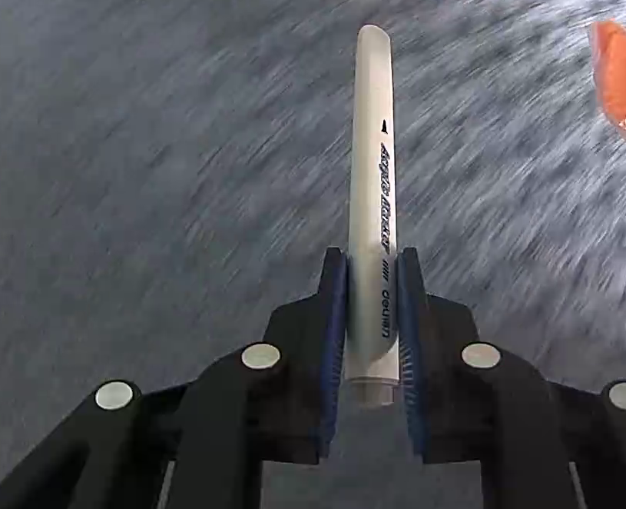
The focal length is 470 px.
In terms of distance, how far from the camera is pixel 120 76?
206 mm

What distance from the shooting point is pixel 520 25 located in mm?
214

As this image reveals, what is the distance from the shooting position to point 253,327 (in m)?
0.19

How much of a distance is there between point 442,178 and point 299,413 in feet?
0.48

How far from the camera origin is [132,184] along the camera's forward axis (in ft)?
0.64

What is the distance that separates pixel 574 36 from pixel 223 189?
205 millimetres

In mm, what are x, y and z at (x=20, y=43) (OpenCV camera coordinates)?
(-168, -106, 208)

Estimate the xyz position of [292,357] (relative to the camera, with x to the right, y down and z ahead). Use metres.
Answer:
(-0.004, 0.019, 0.088)

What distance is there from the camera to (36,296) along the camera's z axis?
186 mm

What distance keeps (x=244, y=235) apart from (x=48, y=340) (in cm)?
10.2

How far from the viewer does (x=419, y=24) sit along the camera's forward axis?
0.21 m

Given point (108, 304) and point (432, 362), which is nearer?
point (432, 362)

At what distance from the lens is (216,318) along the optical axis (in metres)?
0.19

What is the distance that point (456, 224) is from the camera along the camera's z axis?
0.20m

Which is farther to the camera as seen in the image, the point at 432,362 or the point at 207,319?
the point at 207,319

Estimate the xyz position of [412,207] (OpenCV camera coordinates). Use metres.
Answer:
(0.042, -0.019, 0.196)

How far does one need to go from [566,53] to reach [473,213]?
4.41 inches

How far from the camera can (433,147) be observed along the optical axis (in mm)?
201

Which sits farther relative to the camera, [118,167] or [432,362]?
[118,167]

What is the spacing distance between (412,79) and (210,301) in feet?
0.44

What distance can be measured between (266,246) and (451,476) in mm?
122
